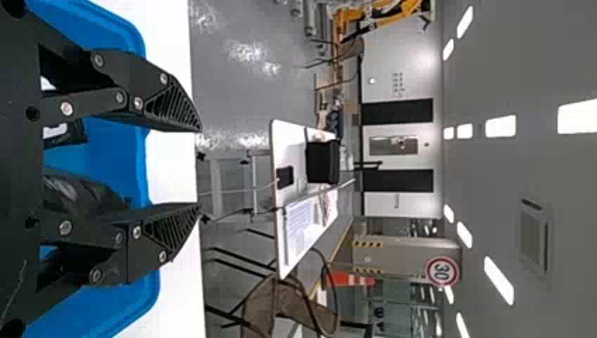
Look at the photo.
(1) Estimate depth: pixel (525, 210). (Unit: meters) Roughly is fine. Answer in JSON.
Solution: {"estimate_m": 3.7}
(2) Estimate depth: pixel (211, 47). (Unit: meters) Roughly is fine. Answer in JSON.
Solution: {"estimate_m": 2.0}
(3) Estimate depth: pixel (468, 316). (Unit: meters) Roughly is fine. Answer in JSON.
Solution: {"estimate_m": 6.4}
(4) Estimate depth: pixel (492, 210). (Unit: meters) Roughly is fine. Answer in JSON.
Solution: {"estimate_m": 4.9}
